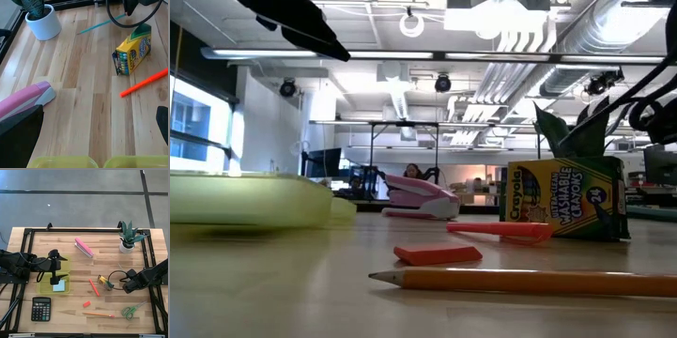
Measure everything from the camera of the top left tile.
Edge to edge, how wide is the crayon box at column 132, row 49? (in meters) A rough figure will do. Close to 0.12 meters.
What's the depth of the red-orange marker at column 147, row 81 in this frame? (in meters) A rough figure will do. The depth is 0.35 meters.
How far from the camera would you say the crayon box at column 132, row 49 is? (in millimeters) Somewhere near 337 millimeters.
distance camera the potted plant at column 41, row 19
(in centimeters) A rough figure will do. The depth is 48 centimeters.
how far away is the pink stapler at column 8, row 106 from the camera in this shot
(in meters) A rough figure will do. 0.32 meters or so.
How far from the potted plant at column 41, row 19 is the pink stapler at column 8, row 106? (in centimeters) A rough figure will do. Roughly 30 centimeters.
